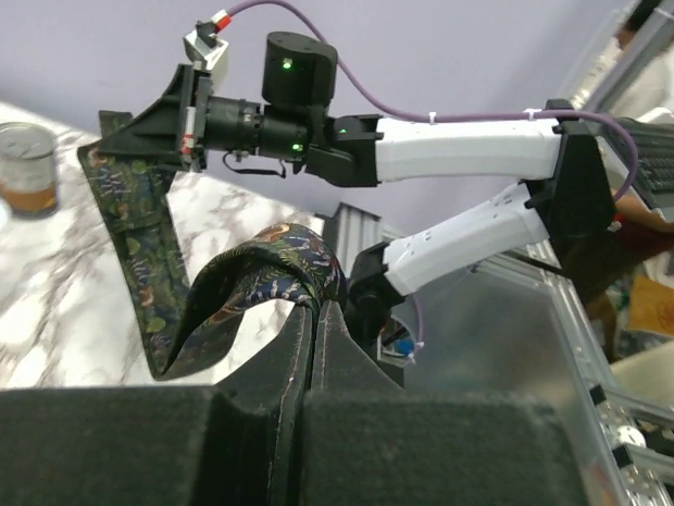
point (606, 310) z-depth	2000 millimeters
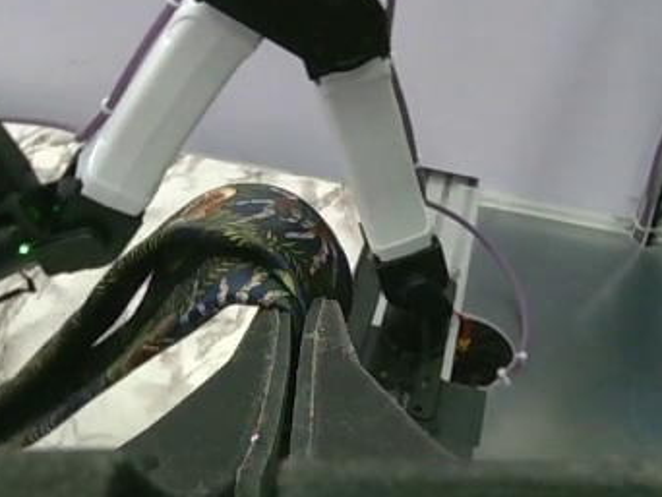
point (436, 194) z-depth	981 millimeters
